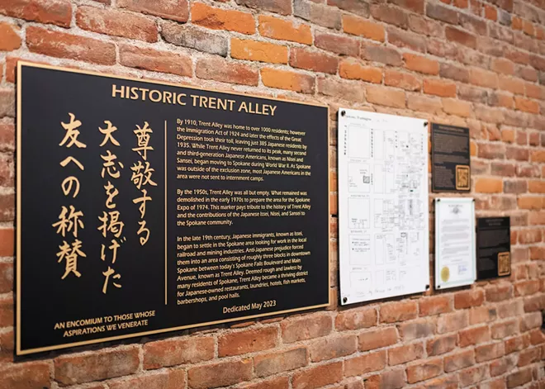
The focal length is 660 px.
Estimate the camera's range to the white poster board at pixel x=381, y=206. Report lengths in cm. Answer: 205 centimeters
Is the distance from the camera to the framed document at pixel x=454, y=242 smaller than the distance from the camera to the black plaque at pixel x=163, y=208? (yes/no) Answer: No
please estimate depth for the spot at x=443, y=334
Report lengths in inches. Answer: 87 inches
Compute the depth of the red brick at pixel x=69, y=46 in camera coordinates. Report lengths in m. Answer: 1.59 meters
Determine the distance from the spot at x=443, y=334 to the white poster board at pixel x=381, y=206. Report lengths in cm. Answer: 52 centimeters
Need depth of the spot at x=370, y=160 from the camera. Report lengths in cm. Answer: 203 centimeters
